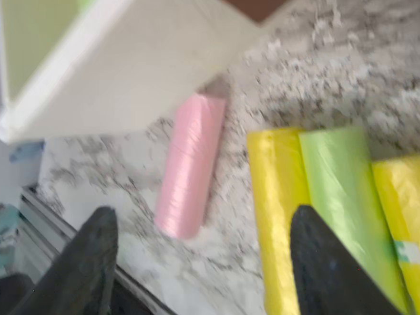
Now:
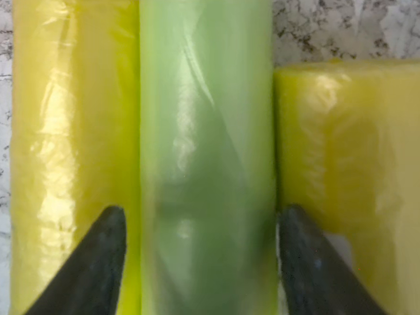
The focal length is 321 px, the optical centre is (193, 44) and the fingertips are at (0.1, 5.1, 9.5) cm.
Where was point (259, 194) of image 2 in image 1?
[372, 227]
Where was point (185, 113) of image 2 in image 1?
[326, 185]
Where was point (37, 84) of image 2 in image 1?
[262, 177]
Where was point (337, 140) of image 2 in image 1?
[401, 196]
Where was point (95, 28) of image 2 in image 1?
[282, 152]
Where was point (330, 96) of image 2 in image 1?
[393, 175]
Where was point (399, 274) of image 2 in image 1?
out of view
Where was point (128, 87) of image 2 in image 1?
[300, 176]
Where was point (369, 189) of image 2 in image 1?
out of view
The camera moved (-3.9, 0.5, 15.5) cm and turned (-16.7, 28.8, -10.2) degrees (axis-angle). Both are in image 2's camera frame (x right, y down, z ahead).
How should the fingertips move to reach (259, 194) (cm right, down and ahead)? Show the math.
Match in image 1: (372, 227)
Lens distortion: small
Corrected for the turn = (372, 227) rotated by (16.7, -28.8, 10.2) degrees = (167, 115)
Shift in x = 167 - 259 = -92 px
Pixels from centre = 167 - 193 = -26 px
Depth = (focal length × move right - pixels from centre × move ahead) / shift = (321 × (-3.9) - (-26) × 15.5) / (-92) = (-1251.9 - (-403)) / (-92) = -848.9 / (-92) = 9.2 cm
Right of the camera ≈ 1.9 cm
Down from the camera ≈ 4.0 cm
From the fingertips = (right, down, depth) - fingertips = (1.9, 4.0, 9.2) - (0.1, 5.1, 9.5) = (1.8, -1.1, -0.3) cm
Would the fingertips close on that exact spot? maybe
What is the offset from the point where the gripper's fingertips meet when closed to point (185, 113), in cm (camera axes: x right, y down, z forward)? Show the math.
Match in image 1: (326, 185)
Lens distortion: small
Corrected for the turn = (326, 185) rotated by (16.7, -28.8, 10.2) degrees = (138, 82)
Shift in x = 138 - 185 = -47 px
Pixels from centre = 138 - 193 = -55 px
Depth = (focal length × move right - pixels from centre × move ahead) / shift = (321 × (-3.9) - (-55) × 15.5) / (-47) = (-1251.9 - (-852.5)) / (-47) = -399.4 / (-47) = 8.5 cm
Right of the camera = (x - centre x) × depth / focal length = (185 - 193) × 8.5 / 321 = -0.2 cm
Down from the camera = (y - centre y) × depth / focal length = (113 - 44) × 8.5 / 321 = 1.8 cm
From the fingertips = (right, down, depth) - fingertips = (-0.2, 1.8, 8.5) - (0.1, 5.1, 9.5) = (-0.3, -3.3, -1.0) cm
Would the fingertips close on that exact spot? no
